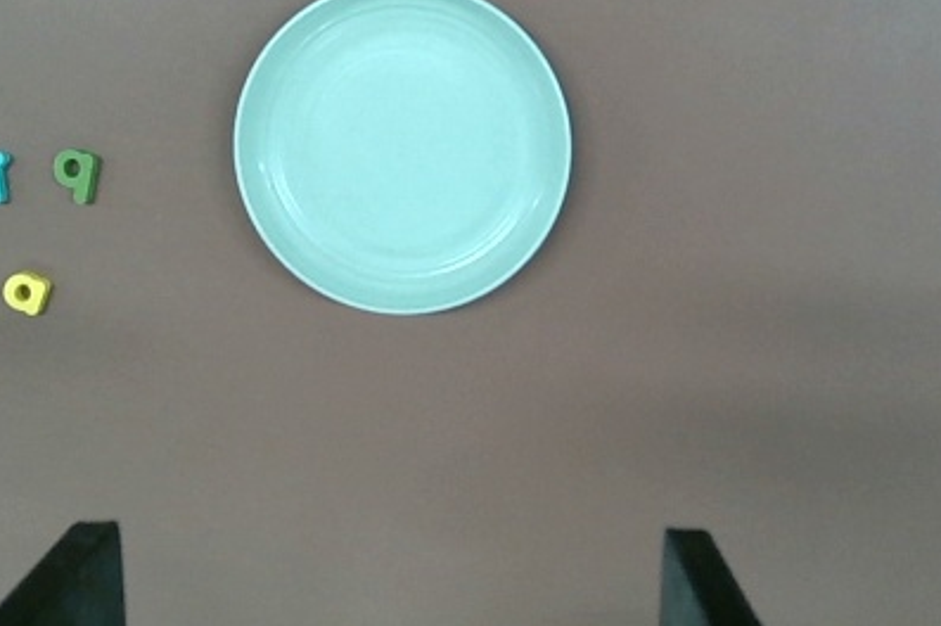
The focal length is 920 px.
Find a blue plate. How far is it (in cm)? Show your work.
Pixel: (399, 126)
Edges: (235, 147), (570, 147)
Apparent size = 570 − 235 = 335 px
True size ≈ 19.7 cm
Depth = focal length × true size / apparent size = 920 × 19.7 / 335 = 54.1 cm
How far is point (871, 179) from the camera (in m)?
0.560
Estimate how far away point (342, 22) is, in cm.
54.0
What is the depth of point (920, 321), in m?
0.575
